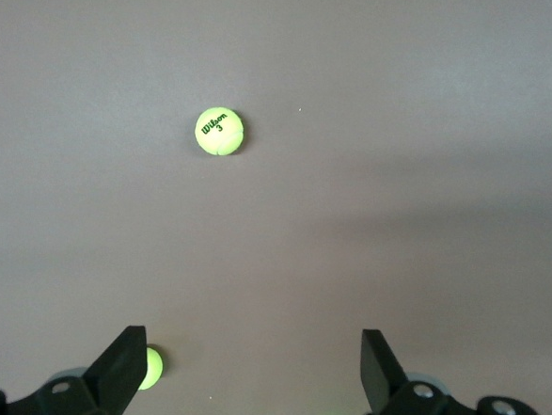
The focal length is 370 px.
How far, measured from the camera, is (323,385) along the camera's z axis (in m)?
0.645

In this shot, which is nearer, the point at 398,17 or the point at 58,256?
the point at 398,17

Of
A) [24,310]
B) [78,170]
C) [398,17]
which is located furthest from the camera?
[24,310]

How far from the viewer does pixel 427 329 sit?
617 mm

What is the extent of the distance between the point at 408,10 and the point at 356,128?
7.03 inches

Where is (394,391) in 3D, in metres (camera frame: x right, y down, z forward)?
(0.037, 0.057, 0.112)

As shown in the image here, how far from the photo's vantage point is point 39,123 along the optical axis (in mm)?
568

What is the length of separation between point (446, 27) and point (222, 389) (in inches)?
27.26

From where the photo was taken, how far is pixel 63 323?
2.087 feet

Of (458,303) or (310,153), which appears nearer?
(310,153)

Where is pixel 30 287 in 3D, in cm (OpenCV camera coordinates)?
(-42.4, 13.8, 62.4)

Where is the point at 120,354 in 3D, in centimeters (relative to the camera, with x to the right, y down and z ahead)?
(-5.5, 5.2, 12.7)

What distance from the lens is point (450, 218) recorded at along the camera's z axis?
1.898ft

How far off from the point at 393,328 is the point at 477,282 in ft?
0.518

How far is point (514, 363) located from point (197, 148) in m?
0.654

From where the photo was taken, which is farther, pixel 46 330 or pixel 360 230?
pixel 46 330

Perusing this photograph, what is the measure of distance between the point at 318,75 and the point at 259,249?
0.286 meters

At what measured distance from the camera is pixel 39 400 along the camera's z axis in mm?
99

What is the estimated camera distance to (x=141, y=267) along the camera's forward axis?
61.1cm

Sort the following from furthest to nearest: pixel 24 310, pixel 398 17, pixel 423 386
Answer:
pixel 24 310 → pixel 398 17 → pixel 423 386

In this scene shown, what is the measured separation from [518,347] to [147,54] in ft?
2.543

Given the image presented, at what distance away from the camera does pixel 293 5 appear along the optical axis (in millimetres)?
524

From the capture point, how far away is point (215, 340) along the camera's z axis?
63.3 centimetres
